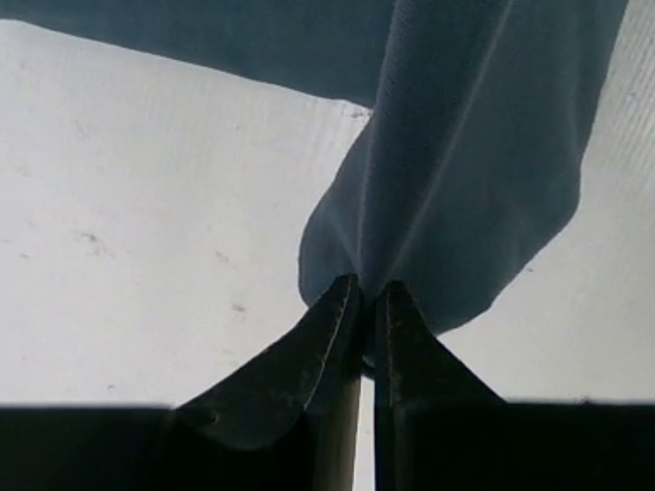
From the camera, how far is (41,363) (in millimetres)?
411

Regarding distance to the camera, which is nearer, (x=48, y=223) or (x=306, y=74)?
(x=306, y=74)

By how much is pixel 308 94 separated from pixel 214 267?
0.350ft

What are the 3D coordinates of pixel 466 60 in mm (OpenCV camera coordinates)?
(26, -35, 124)

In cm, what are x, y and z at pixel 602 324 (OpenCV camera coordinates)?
(13.5, 3.9, 31.8)

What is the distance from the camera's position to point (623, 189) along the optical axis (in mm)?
288

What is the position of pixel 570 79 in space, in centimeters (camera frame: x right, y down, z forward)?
(9.4, -6.4, 24.8)

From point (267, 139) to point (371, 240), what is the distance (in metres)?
0.192

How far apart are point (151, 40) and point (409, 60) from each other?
0.699ft

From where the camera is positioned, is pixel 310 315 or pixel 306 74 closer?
pixel 310 315

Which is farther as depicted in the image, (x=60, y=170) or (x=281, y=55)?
(x=60, y=170)

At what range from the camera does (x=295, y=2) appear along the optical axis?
284 millimetres

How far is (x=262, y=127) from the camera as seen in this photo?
0.317 m

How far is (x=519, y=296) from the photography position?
1.057 ft

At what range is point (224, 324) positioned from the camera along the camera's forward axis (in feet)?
1.211

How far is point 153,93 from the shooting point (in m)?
0.322

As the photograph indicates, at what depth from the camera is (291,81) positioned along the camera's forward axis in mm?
303

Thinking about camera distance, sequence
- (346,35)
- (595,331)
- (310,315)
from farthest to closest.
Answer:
(595,331) → (346,35) → (310,315)

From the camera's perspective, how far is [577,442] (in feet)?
0.107

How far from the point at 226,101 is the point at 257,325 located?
121 millimetres

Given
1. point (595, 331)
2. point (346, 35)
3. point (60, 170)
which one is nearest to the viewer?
point (346, 35)

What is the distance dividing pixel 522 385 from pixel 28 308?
0.908ft
